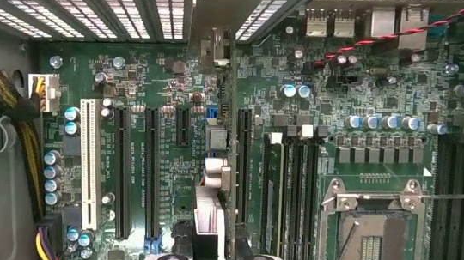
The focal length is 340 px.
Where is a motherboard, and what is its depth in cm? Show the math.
Location: (337, 136)
Opposite edges: (42, 132), (436, 163)
Apparent size = √((436 - 42)² + (163 - 132)²) = 395 px
Real size ≈ 27.6 cm
Depth = focal length · real size / apparent size = 340 · 27.6 / 395 = 23.8 cm
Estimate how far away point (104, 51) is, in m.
0.23
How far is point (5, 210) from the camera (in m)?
0.20
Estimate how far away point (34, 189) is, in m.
0.22
